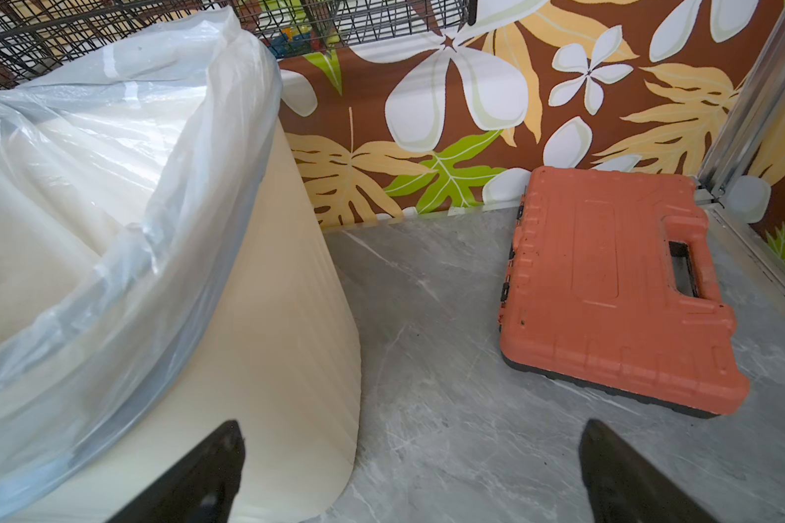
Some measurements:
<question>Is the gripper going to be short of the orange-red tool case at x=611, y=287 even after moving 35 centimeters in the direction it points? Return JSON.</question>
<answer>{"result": false}</answer>
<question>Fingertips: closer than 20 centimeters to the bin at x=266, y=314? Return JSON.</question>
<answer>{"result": true}</answer>
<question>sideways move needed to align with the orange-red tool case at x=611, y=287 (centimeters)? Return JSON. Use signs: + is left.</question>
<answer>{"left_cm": -20.1}</answer>
